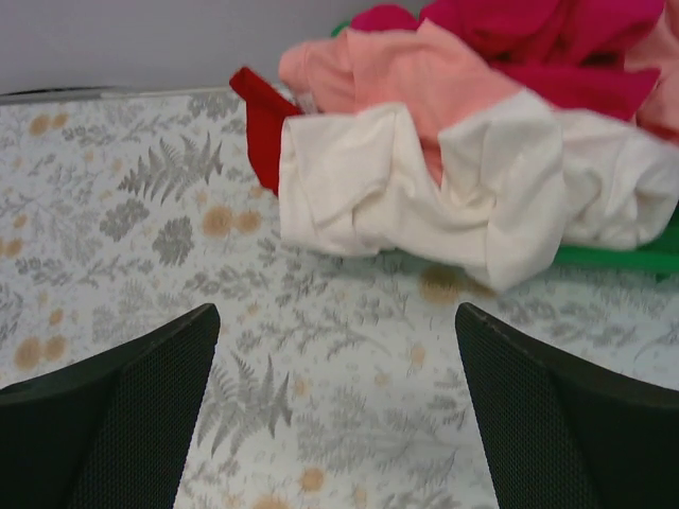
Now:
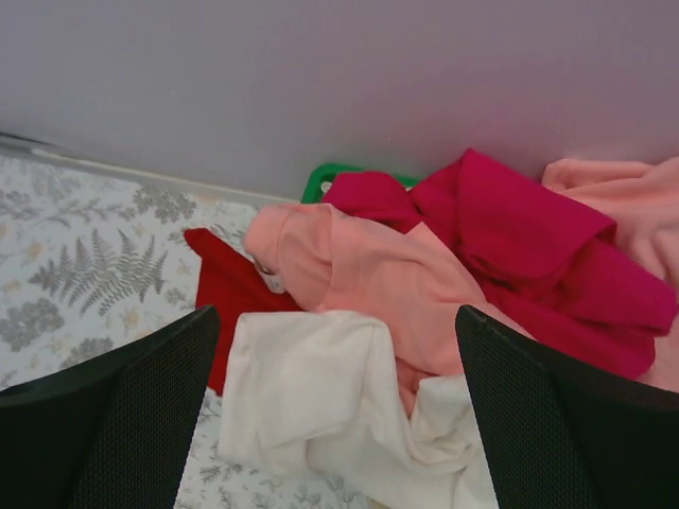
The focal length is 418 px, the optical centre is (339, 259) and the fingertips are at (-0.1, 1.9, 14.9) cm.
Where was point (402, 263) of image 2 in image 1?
[412, 53]
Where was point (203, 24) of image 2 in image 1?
out of view
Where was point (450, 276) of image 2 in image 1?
[455, 52]
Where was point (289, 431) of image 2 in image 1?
[335, 205]
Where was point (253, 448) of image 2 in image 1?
[309, 227]
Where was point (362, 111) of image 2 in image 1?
out of view
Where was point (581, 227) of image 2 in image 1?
out of view
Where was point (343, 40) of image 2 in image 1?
out of view
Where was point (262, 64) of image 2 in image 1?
out of view
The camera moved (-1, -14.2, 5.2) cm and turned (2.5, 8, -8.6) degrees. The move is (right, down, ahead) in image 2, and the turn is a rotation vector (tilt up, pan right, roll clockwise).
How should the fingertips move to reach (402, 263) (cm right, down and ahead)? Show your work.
In image 1: (412, 53)
Lens distortion: small
Without the rotation = (412, 53) rotated by (-2.5, -8, 8.6) degrees = (380, 87)
Parallax in y = 87 - 263 = -176 px
Pixels from centre = 87 - 259 = -172 px
Depth = (focal length · move down - pixels from centre · move ahead) / parallax = (418 · (-14.2) - (-172) · 5.2) / (-176) = (-5935.6 - (-894.4)) / (-176) = -5041.2 / (-176) = 28.6 cm
Right of the camera = (x - centre x) · depth / focal length = (402 - 339) · 28.6 / 418 = 4.3 cm
Down from the camera = (y - centre y) · depth / focal length = (263 - 259) · 28.6 / 418 = 0.3 cm
Offset = (right, down, depth) - fingertips = (4.3, 0.3, 28.6) - (-0.1, 1.9, 14.9) = (4.4, -1.6, 13.7) cm
If I closed now, would that point be between the fingertips? no
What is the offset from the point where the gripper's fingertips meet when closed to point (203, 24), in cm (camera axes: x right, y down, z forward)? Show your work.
In image 1: out of view, so can't triangulate
Depth by eye ≈ 27.8 cm
Right of the camera ≈ -9.2 cm
Down from the camera ≈ -15.8 cm
Offset = (right, down, depth) - fingertips = (-9.2, -15.8, 27.8) - (-0.1, 1.9, 14.9) = (-9.1, -17.7, 12.9) cm
If I closed now, would that point be between the fingertips? no
